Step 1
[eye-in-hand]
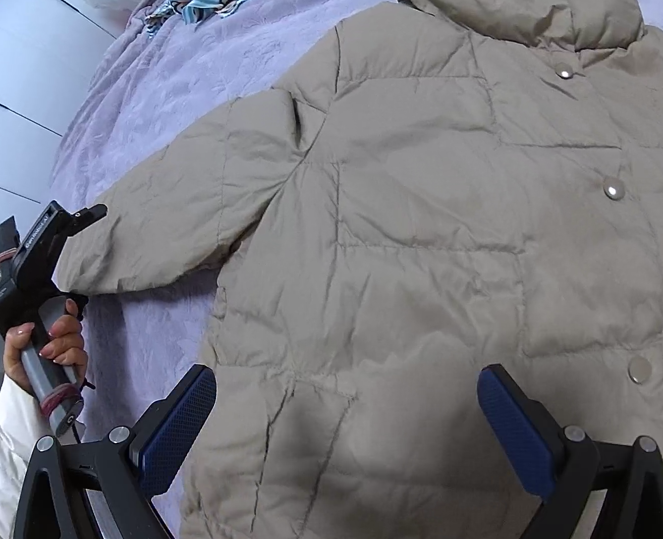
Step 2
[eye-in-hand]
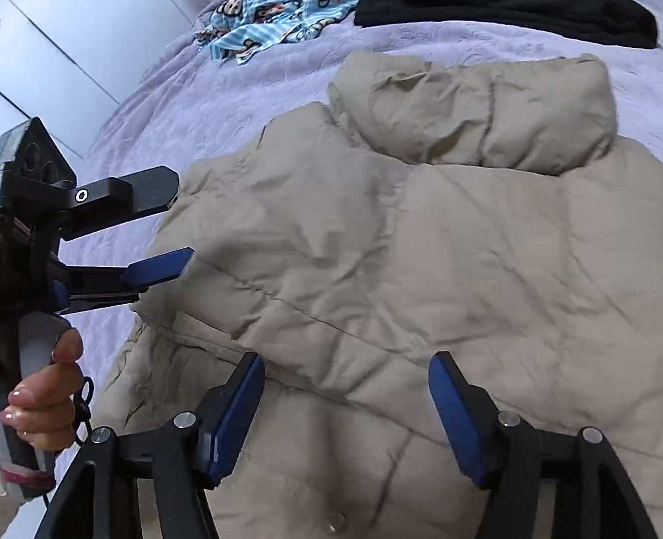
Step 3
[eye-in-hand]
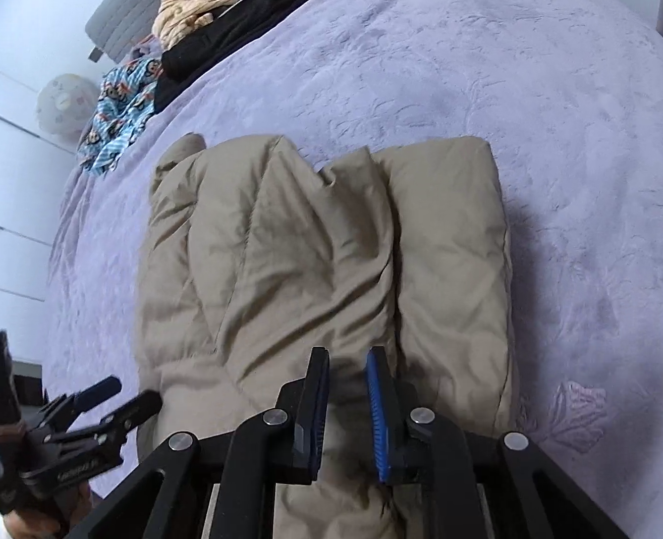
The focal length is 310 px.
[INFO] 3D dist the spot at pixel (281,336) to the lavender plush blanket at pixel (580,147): 25.5 cm
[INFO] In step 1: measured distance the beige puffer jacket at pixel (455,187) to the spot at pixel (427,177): 1.7 cm
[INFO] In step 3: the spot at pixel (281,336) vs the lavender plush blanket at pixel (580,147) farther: the lavender plush blanket at pixel (580,147)
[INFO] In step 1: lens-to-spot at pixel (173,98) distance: 34.8 cm
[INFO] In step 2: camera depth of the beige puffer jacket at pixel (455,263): 16.3 cm
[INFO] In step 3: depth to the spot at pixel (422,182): 14.6 cm
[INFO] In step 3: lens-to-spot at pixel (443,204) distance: 13.6 cm
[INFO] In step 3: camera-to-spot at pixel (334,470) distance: 10.5 cm
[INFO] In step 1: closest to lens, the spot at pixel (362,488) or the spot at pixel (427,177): the spot at pixel (362,488)
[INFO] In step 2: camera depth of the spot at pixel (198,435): 7.0 cm
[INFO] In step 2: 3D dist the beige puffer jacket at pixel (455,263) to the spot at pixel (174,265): 18.2 cm
